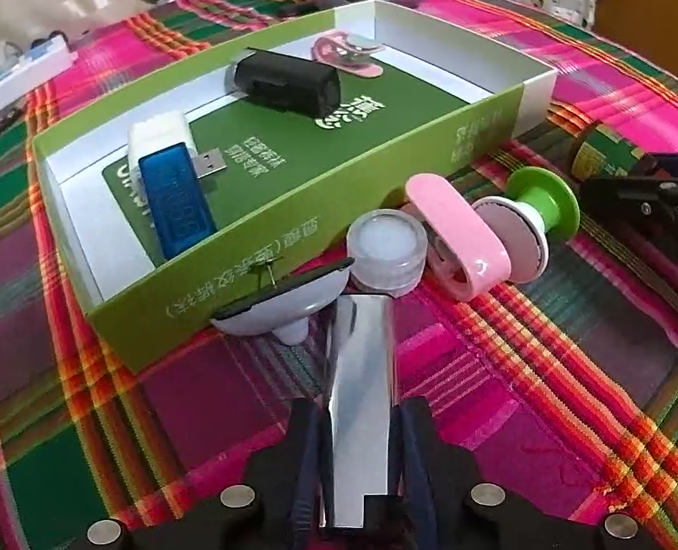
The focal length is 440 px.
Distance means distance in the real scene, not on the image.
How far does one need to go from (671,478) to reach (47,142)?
0.307 meters

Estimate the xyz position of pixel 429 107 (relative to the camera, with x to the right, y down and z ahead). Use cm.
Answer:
(4.9, -9.3, 22.8)

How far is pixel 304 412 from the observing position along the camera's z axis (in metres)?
0.104

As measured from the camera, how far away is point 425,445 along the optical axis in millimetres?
90

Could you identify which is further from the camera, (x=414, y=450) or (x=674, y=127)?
(x=674, y=127)

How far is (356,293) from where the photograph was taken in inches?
5.96

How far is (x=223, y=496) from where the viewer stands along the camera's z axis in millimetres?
73

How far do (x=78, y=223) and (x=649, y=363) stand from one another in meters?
0.250

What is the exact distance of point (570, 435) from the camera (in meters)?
0.116

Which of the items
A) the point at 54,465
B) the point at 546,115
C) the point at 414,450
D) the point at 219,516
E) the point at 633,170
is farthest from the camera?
the point at 546,115

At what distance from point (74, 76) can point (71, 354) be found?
31.1 cm

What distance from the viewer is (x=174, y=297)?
12.6 cm

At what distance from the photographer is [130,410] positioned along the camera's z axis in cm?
12.8

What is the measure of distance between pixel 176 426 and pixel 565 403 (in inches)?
4.84

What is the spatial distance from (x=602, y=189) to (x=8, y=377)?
256 mm

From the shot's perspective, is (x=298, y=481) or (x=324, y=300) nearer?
(x=298, y=481)

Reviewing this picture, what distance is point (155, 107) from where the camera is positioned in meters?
0.221

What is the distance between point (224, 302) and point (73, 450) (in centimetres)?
7.4

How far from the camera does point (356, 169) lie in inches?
5.69

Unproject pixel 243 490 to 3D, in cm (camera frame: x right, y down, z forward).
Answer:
(-1.8, 4.0, 7.5)

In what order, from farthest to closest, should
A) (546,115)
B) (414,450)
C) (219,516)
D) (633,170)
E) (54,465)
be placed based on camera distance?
(546,115) > (633,170) > (54,465) > (414,450) > (219,516)

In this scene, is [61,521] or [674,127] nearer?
[61,521]

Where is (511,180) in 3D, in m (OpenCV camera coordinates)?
(0.065, -0.037, 0.157)
